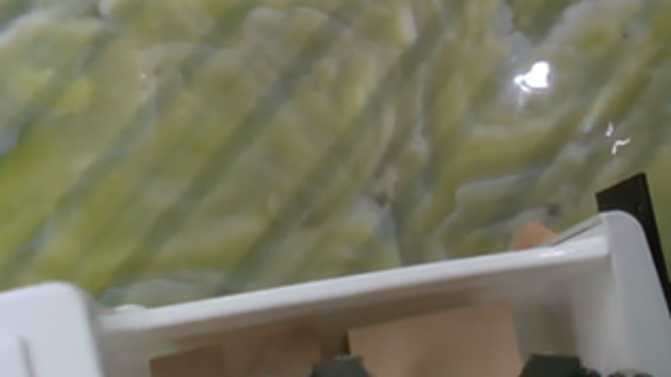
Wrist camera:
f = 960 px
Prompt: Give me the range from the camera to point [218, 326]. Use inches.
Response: 10.3 in

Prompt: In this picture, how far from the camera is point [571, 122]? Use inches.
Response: 17.9 in

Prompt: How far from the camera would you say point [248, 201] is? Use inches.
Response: 17.6 in

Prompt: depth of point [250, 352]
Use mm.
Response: 284 mm

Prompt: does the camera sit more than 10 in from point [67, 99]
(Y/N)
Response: Y

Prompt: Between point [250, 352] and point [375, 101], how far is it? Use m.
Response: 0.198 m

